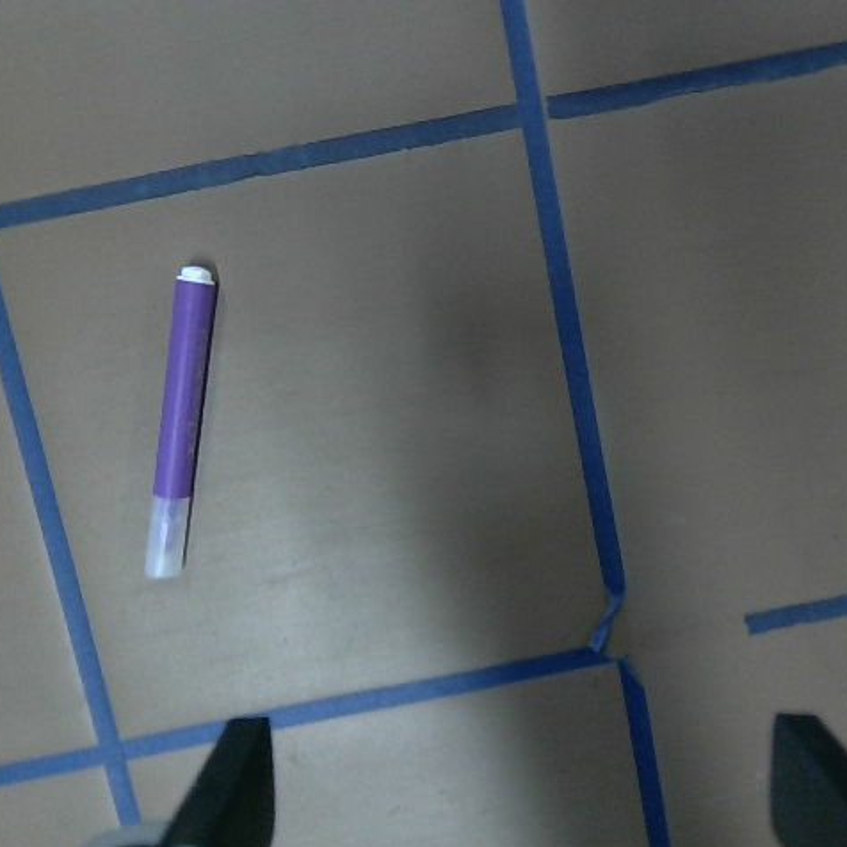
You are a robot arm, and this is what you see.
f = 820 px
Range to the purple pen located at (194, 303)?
13.6 in
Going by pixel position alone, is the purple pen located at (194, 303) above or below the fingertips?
above
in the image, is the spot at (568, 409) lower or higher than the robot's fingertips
higher
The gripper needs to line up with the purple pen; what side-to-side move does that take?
left by 4.9 in
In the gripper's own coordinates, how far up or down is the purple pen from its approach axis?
up by 3.6 in
